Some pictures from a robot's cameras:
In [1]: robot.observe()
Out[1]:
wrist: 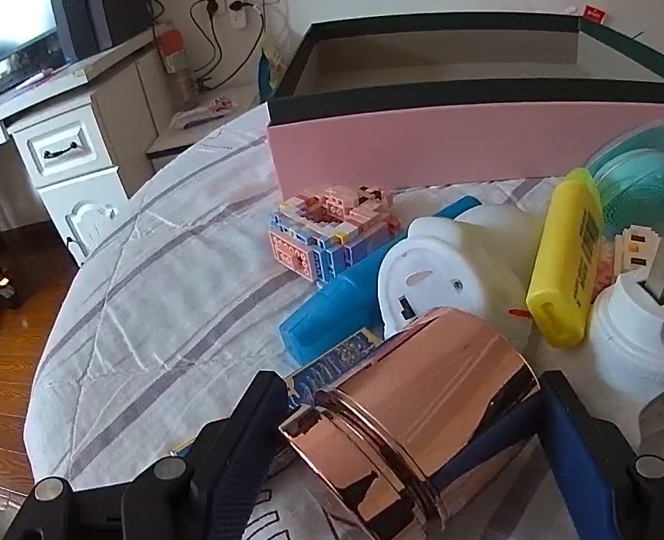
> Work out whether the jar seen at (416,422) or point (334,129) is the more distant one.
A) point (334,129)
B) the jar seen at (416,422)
A
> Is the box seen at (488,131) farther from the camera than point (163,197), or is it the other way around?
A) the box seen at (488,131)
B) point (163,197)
B
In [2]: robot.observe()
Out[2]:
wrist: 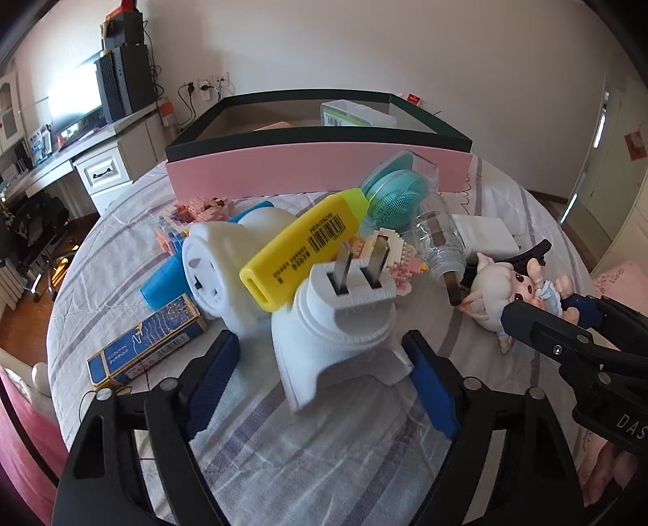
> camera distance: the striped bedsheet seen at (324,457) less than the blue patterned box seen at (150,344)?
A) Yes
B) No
A
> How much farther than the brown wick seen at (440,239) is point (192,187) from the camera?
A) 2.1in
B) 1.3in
A
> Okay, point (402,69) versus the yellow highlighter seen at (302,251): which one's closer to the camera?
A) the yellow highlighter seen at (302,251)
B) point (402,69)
A
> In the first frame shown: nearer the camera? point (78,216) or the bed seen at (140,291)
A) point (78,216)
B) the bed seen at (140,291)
B
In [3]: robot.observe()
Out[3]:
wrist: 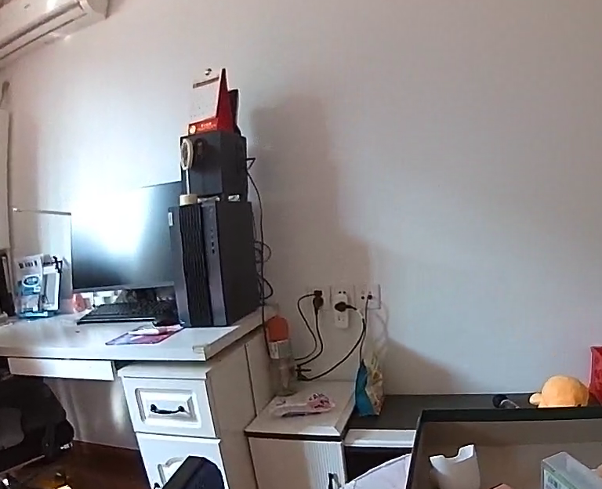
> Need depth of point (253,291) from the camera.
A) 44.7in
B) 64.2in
B
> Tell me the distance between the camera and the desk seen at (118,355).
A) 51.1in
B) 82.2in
A
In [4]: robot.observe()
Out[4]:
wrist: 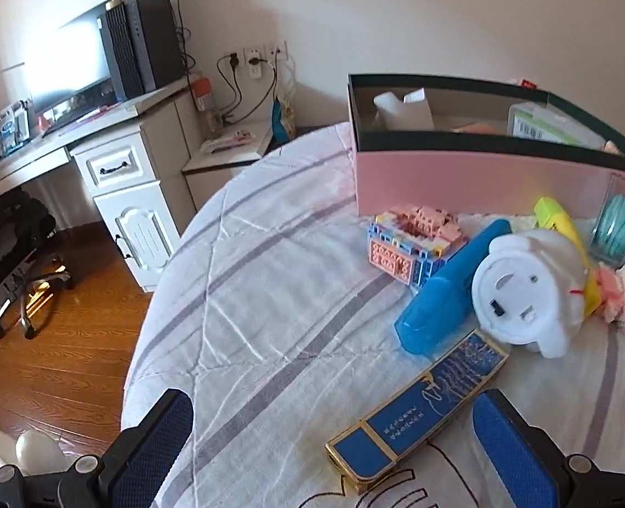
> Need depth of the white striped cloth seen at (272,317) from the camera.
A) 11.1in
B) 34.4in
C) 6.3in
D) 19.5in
C
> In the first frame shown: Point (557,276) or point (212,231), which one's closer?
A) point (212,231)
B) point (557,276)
B
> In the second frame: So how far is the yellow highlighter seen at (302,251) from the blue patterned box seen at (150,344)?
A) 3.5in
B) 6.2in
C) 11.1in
A
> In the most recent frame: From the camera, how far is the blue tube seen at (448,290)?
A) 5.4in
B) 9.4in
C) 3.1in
A
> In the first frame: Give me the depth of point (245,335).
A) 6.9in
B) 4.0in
A
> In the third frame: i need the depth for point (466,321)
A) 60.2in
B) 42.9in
A
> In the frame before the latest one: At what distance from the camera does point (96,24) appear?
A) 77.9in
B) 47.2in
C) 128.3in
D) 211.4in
A
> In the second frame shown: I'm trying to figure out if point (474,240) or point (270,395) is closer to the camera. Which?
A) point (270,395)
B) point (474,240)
A
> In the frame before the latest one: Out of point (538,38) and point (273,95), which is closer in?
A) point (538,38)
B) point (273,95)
A
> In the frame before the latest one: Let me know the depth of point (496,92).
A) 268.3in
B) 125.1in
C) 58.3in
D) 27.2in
C
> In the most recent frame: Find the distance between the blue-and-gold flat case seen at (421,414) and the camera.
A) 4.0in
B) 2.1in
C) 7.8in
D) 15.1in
A
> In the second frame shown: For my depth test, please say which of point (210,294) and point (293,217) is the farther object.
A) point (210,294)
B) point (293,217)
B
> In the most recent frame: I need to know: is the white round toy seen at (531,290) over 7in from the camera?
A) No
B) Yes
A
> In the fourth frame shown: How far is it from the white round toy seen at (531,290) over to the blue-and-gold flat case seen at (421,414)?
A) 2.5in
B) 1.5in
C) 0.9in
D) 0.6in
A
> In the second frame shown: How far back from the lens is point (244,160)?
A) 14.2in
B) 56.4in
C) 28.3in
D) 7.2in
D
